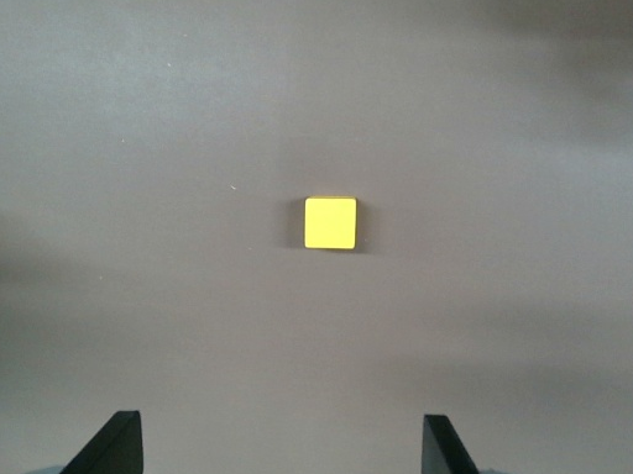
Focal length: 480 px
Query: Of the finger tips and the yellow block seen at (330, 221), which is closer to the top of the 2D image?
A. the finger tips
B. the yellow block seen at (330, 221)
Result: B. the yellow block seen at (330, 221)
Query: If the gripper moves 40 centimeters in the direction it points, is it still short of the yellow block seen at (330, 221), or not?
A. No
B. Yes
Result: A. No
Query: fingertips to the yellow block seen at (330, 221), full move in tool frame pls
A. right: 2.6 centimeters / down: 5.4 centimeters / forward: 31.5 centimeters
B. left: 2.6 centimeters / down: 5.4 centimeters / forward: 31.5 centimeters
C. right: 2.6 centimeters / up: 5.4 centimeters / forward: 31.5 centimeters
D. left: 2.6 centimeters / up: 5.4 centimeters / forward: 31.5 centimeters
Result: C. right: 2.6 centimeters / up: 5.4 centimeters / forward: 31.5 centimeters
